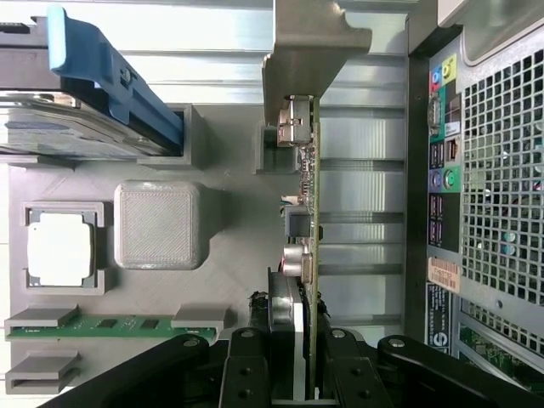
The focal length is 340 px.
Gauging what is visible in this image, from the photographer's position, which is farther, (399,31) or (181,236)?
(399,31)

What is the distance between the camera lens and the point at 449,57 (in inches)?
8.29

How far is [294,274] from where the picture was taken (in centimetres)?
13.8

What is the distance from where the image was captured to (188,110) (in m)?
0.20

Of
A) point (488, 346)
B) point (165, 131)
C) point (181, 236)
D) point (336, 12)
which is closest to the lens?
point (336, 12)

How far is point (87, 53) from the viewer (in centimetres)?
9.1

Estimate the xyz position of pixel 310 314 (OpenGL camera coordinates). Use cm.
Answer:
(1.4, -3.7, -11.5)

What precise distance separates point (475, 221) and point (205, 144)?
17.8cm

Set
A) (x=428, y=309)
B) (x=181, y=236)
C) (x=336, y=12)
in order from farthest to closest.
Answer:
(x=428, y=309) > (x=181, y=236) > (x=336, y=12)

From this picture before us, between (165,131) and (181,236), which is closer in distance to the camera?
(181,236)

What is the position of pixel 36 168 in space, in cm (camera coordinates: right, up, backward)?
(-16.8, 2.8, -23.8)

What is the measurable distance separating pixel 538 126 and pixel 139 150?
0.20m

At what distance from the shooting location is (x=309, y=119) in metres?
0.12

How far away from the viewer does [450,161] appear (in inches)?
8.34

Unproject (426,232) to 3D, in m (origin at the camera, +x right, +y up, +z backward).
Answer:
(0.111, -0.018, -0.239)

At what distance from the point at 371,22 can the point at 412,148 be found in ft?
0.33

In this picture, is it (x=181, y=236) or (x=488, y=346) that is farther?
(x=488, y=346)

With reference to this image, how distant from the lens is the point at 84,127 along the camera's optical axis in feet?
0.42

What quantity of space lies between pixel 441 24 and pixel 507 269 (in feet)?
0.47

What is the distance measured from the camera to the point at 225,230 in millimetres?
246

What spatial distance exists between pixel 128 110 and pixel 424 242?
20.9 cm

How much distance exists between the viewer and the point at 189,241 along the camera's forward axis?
0.346 ft
